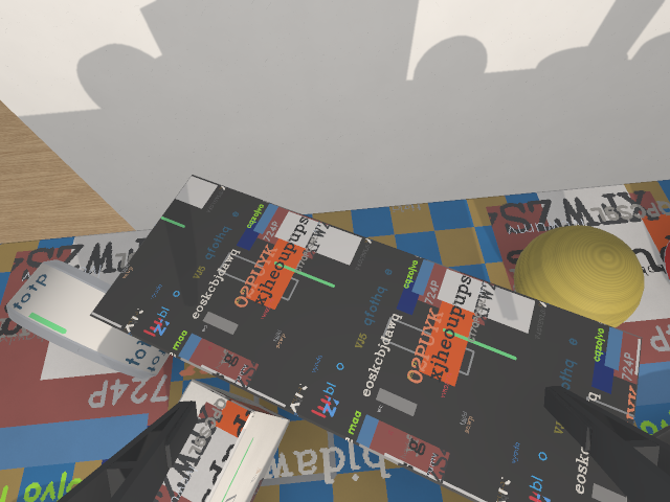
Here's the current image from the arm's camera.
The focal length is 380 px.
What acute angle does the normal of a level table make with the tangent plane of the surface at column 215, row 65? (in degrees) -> 0°
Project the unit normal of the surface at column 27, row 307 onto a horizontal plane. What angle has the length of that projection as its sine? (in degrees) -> 10°
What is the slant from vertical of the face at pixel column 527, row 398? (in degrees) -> 90°
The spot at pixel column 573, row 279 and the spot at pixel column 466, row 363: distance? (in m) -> 0.113 m
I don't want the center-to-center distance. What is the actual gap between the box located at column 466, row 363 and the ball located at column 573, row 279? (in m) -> 0.032 m
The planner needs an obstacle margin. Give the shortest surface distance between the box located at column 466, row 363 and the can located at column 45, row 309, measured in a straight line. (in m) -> 0.006 m
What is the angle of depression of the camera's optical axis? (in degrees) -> 64°
